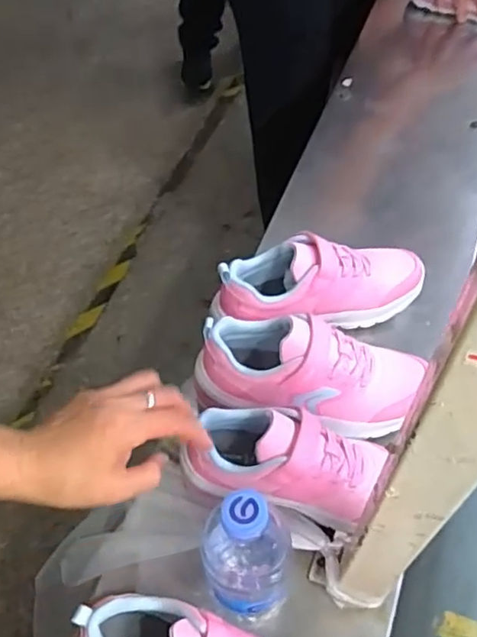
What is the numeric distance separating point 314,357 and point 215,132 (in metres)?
1.75

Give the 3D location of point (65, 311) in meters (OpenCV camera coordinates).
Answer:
(-0.489, -0.015, 1.759)

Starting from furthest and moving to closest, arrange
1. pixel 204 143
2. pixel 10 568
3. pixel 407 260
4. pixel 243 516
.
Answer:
pixel 204 143
pixel 10 568
pixel 407 260
pixel 243 516

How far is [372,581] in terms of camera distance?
47.8 centimetres

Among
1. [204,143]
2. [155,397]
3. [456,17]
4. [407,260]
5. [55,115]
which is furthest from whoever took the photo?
[55,115]

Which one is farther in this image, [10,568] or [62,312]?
[62,312]

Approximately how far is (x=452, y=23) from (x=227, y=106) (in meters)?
1.23

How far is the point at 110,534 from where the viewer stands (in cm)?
57.8

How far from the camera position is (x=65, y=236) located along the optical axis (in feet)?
6.47

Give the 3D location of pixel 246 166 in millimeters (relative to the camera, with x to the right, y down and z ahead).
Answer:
(27, -481, 2025)

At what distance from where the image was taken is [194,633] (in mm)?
431

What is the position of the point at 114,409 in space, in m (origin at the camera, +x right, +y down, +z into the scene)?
(-0.089, 0.066, 0.436)

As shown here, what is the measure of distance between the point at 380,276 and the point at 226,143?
5.133 feet

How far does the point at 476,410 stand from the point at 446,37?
1124 mm

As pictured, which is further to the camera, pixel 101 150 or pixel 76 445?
pixel 101 150

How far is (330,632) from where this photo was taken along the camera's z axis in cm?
52.9

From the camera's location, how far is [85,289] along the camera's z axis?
183.9 centimetres

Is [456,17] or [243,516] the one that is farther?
[456,17]

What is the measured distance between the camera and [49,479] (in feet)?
1.36

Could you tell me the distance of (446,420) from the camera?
0.24 meters

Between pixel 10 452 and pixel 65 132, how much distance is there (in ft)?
6.91

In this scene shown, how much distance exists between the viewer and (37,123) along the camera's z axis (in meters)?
2.41

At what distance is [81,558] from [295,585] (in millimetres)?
210
